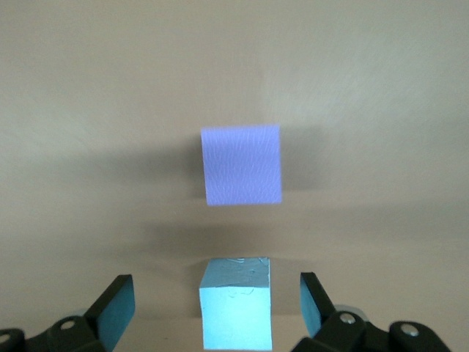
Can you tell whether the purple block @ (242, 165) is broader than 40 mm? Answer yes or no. Yes
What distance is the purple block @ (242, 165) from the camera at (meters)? The depth is 0.220 m.
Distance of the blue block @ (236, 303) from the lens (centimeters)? Maybe 23.2 cm.
